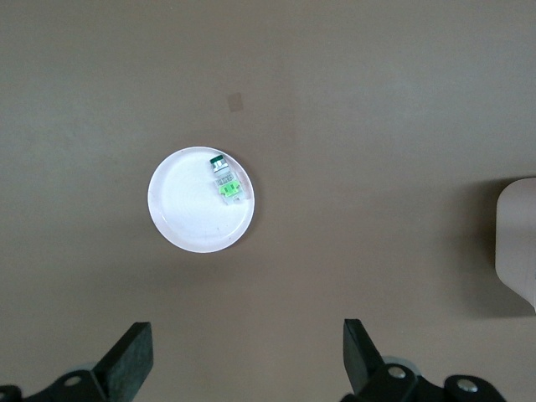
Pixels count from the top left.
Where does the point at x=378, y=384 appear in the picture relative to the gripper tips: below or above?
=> below
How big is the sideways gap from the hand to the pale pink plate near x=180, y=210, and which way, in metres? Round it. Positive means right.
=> -0.15
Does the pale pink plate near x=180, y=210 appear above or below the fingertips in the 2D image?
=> above
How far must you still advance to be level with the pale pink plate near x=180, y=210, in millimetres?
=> 416
